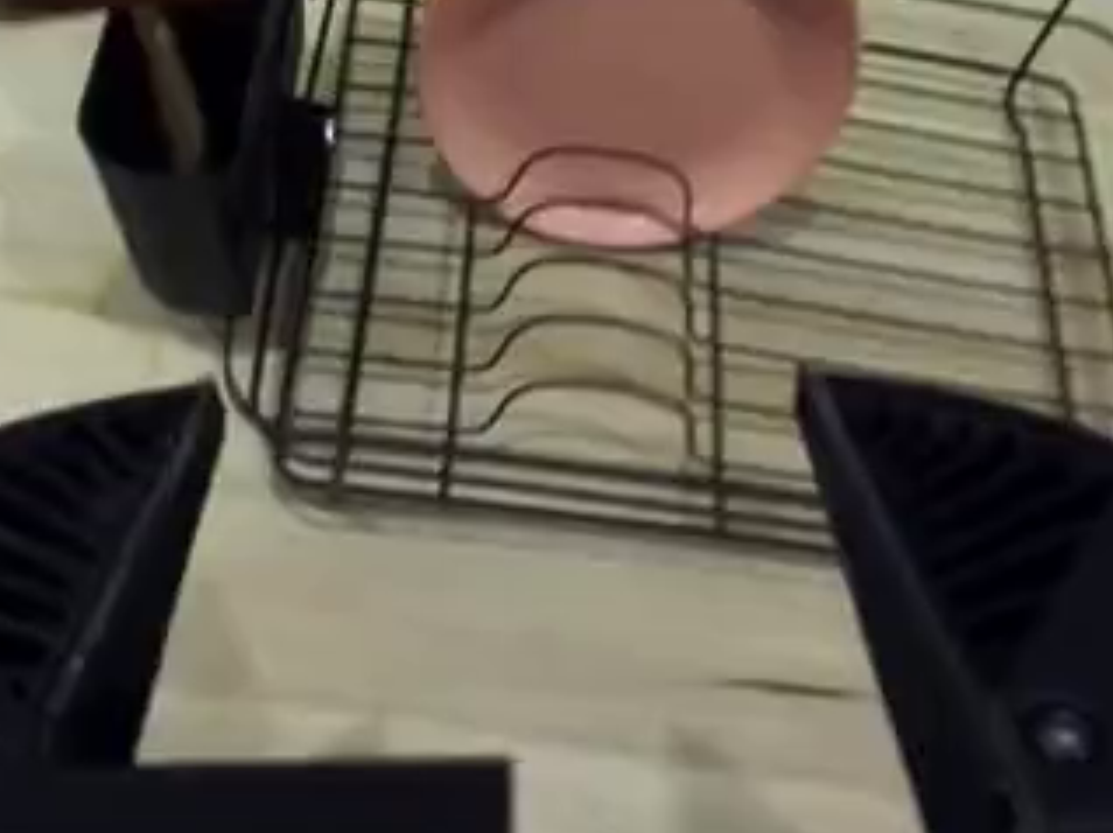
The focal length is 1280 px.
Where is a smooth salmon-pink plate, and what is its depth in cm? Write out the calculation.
Pixel: (642, 15)
Opposite edges: (421, 57), (855, 57)
Apparent size = 855 − 421 = 434 px
Real size ≈ 17.2 cm
Distance from the camera = focal length × real size / apparent size = 1280 × 17.2 / 434 = 50.7 cm
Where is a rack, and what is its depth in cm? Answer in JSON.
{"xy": [495, 372], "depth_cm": 53.2}
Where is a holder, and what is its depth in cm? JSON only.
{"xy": [201, 218], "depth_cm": 42.3}
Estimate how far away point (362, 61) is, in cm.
60.3
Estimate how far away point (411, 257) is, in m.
0.554
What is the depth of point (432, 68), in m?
0.513
